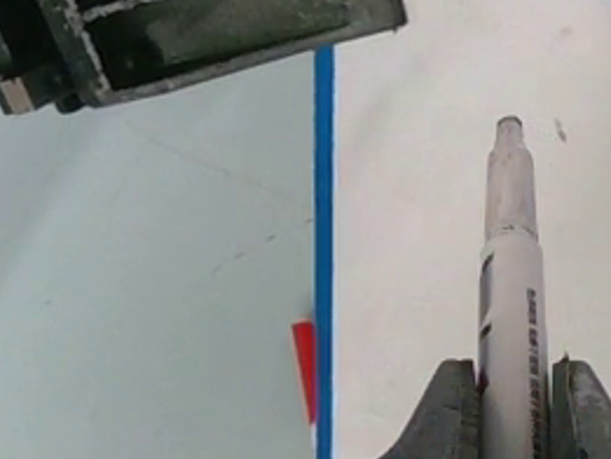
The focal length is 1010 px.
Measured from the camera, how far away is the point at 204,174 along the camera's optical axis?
47.1cm

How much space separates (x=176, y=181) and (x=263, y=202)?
4.5 cm

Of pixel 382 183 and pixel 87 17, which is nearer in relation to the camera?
pixel 87 17

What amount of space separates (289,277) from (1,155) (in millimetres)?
165

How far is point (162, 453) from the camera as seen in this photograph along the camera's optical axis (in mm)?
432

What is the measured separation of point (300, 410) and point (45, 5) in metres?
0.201

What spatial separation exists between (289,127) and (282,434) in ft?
0.448

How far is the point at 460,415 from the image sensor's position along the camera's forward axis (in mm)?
115

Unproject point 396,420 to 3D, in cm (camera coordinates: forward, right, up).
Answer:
(33.8, 3.1, -6.4)

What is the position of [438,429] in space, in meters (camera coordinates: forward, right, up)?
(0.110, 0.015, -0.022)

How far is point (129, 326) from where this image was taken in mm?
458

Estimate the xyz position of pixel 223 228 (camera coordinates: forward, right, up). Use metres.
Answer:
(0.457, -0.033, 0.000)

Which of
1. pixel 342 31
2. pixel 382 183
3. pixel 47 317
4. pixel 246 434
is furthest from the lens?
pixel 47 317

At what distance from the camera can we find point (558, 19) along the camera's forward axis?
241 millimetres

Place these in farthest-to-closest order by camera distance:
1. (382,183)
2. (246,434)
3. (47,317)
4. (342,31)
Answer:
(47,317), (246,434), (382,183), (342,31)

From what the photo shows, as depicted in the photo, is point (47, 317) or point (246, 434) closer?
point (246, 434)

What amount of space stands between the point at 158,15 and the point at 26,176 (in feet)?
0.824

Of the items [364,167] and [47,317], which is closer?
[364,167]

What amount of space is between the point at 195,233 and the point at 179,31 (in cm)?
19.4

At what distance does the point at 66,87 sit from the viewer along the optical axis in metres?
0.285

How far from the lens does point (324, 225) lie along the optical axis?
31.4 cm

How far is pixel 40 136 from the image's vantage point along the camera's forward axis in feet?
1.680

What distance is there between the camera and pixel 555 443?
4.54 inches
